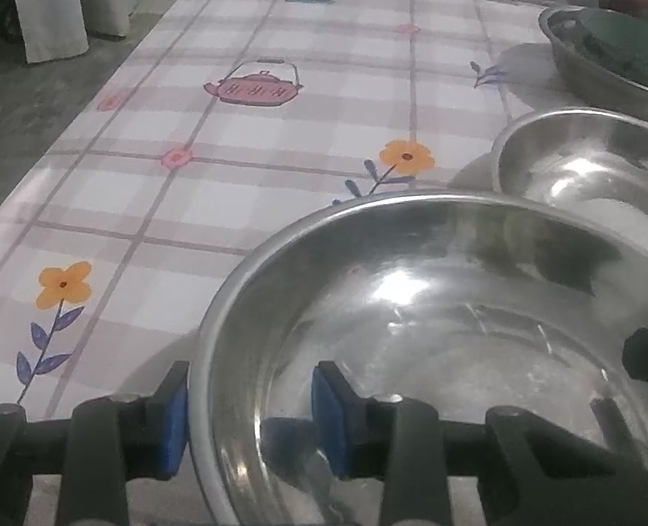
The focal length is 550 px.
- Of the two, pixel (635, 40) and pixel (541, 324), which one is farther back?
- pixel (635, 40)
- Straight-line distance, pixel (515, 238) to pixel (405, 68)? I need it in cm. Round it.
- around 28 cm
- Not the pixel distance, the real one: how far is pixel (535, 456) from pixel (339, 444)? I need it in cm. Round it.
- around 4 cm
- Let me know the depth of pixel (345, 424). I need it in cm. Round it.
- around 10 cm
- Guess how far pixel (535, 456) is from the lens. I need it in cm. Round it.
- around 8 cm
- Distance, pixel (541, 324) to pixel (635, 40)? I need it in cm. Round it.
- around 34 cm
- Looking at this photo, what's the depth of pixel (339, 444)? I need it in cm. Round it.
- around 10 cm
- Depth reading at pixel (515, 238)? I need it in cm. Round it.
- around 21 cm
